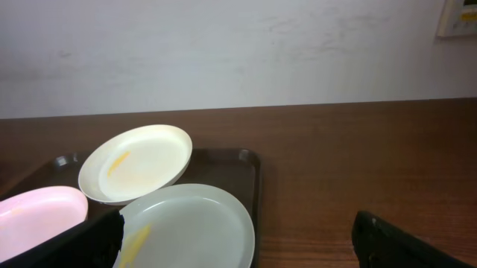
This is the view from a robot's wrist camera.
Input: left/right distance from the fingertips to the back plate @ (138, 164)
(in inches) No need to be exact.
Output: 7 to the left
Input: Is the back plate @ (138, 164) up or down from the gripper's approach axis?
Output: down
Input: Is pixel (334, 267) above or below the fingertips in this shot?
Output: below
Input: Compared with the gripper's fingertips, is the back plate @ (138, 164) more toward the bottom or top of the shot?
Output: top
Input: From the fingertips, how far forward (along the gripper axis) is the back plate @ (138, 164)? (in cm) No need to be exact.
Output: 29
